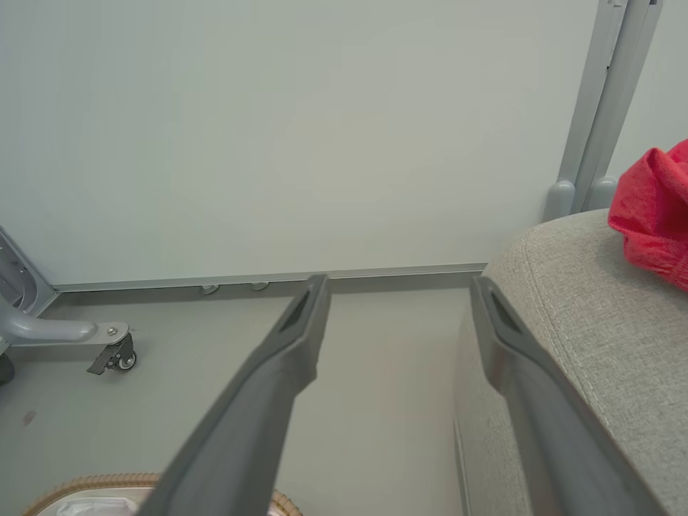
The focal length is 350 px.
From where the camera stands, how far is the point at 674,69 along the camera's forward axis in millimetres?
393

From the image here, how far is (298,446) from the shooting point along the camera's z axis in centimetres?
49.8

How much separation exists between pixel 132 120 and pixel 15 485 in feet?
1.79

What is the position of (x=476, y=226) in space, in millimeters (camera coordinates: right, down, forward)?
(225, -53, 572)

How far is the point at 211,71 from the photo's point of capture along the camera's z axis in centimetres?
46.9

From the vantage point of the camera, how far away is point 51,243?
67.8 cm

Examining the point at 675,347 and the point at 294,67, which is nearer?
the point at 675,347

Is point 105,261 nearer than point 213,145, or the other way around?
point 213,145

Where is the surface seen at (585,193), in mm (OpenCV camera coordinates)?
(379, -102, 508)

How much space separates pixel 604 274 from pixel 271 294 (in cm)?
63.5

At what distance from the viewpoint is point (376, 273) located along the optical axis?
657mm

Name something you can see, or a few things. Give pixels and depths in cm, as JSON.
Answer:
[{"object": "grey seat", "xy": [681, 373], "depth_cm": 14.8}, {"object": "caster", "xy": [112, 355], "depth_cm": 62.0}, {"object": "vertical post", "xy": [610, 94], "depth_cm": 42.6}]

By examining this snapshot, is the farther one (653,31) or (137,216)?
(137,216)

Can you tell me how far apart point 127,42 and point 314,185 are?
0.952 feet

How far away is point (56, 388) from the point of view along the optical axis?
65.0 centimetres

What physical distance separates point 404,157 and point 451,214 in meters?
0.13

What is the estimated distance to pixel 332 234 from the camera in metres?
0.61

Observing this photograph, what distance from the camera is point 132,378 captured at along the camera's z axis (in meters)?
0.64
